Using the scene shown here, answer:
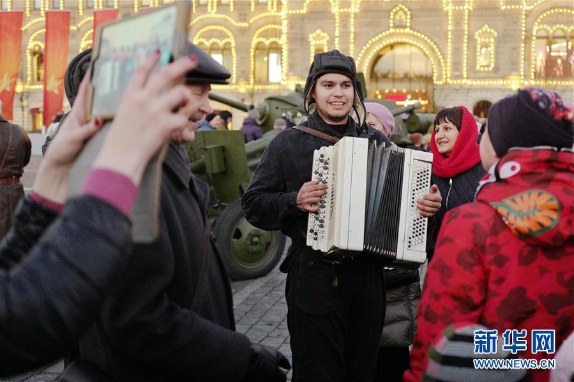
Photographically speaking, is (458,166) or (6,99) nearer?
(458,166)

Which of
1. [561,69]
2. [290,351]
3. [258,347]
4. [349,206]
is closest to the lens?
[258,347]

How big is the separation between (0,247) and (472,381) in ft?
4.04

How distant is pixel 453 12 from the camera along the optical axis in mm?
39000

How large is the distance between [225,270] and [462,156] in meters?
2.38

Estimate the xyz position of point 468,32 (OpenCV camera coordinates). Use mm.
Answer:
(10015, -8715, 38844)

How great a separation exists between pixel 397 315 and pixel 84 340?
7.04ft

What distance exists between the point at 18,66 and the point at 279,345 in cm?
1624

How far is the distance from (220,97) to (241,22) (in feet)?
111

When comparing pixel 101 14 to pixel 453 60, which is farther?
pixel 453 60

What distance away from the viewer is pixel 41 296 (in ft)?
3.74

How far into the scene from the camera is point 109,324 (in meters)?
1.71

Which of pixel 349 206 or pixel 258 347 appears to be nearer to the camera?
pixel 258 347

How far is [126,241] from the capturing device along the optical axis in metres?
1.15

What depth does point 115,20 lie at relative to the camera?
140 centimetres

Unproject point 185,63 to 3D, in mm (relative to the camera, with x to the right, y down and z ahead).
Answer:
(-170, -214, 1183)

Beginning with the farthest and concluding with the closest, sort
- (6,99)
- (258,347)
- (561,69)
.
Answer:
(561,69), (6,99), (258,347)

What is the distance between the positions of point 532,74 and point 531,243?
3963 cm

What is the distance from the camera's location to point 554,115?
2123 mm

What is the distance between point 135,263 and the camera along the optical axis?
65.6 inches

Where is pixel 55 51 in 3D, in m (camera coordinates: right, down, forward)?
(-6.80, -4.11, 20.77)

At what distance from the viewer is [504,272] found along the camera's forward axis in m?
2.08

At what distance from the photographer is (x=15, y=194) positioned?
6180 mm
